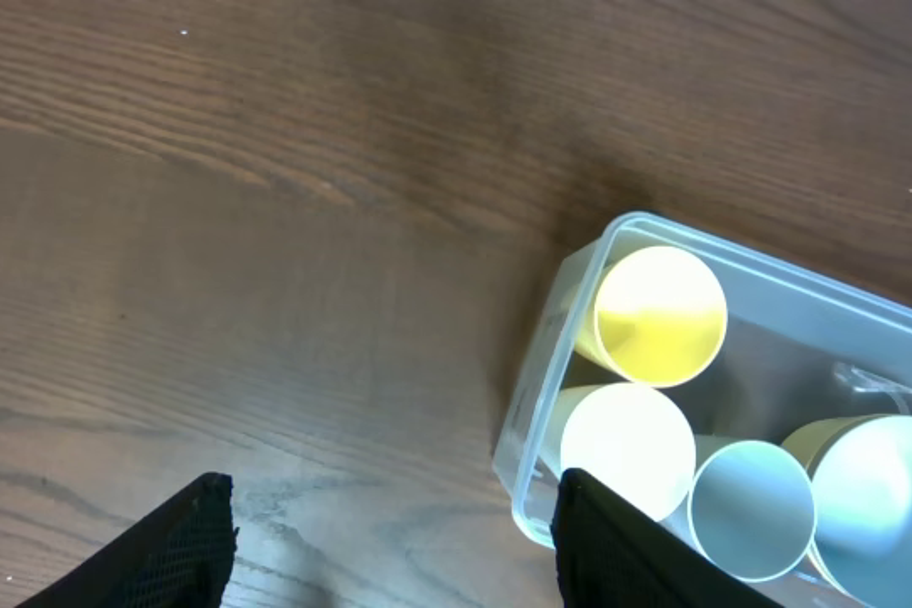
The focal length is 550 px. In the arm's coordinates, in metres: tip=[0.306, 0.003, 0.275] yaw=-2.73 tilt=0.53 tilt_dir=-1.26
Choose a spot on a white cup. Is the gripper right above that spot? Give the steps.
White cup: pixel (620, 436)
Going straight down, the gripper lands at: (355, 382)
Gap right in the image ~ 0.143 m
Gap up in the image ~ -0.022 m
Image right, in the arm's axes = (cos(yaw), sin(yaw)) = (cos(-2.73), sin(-2.73)) = (-0.916, -0.400)
Image up, in the arm's axes = (-sin(yaw), cos(yaw)) = (0.400, -0.916)
Move = gap right * image right + gap up * image up = 0.143 * (-0.916, -0.400) + (-0.022) * (0.400, -0.916) = (-0.140, -0.037) m
Goal = tip + move = (0.306, 0.003) + (-0.140, -0.037) = (0.166, -0.034) m
Distance to move = sqrt((-0.140)**2 + (-0.037)**2) = 0.145 m
Lined up (within 0.02 m)? 0.145 >= 0.02, so no
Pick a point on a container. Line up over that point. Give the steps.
Container: pixel (819, 353)
Going straight down, the gripper lands at: (355, 382)
Gap right in the image ~ 0.336 m
Gap up in the image ~ 0.022 m
Image right, in the arm's axes = (cos(yaw), sin(yaw)) = (cos(-2.73), sin(-2.73)) = (-0.916, -0.400)
Image up, in the arm's axes = (-sin(yaw), cos(yaw)) = (0.400, -0.916)
Move = gap right * image right + gap up * image up = 0.336 * (-0.916, -0.400) + 0.022 * (0.400, -0.916) = (-0.299, -0.155) m
Goal = tip + move = (0.306, 0.003) + (-0.299, -0.155) = (0.007, -0.152) m
Distance to move = sqrt((-0.299)**2 + (-0.155)**2) = 0.337 m
Lined up to begin with (within 0.02 m)? 0.337 >= 0.02, so no
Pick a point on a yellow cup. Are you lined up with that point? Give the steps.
Yellow cup: pixel (654, 328)
Going straight down, the gripper lands at: (355, 382)
Gap right in the image ~ 0.177 m
Gap up in the image ~ 0.037 m
Image right, in the arm's axes = (cos(yaw), sin(yaw)) = (cos(-2.73), sin(-2.73)) = (-0.916, -0.400)
Image up, in the arm's axes = (-sin(yaw), cos(yaw)) = (0.400, -0.916)
Move = gap right * image right + gap up * image up = 0.177 * (-0.916, -0.400) + 0.037 * (0.400, -0.916) = (-0.147, -0.105) m
Goal = tip + move = (0.306, 0.003) + (-0.147, -0.105) = (0.159, -0.102) m
Distance to move = sqrt((-0.147)**2 + (-0.105)**2) = 0.181 m
Lined up (within 0.02 m)? 0.181 >= 0.02, so no
